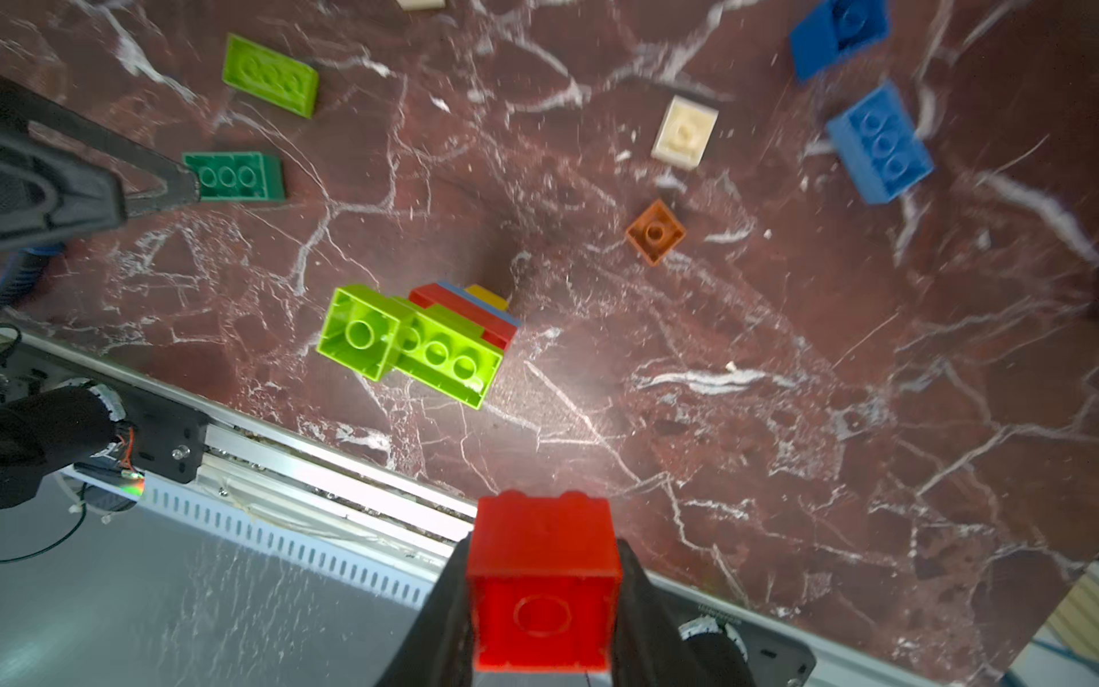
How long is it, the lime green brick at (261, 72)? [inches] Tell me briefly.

The physical length of the lime green brick at (261, 72) comes to roughly 2.9 in.

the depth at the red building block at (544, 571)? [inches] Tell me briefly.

The z-distance from the camera to the red building block at (544, 571) is 3.1 in.

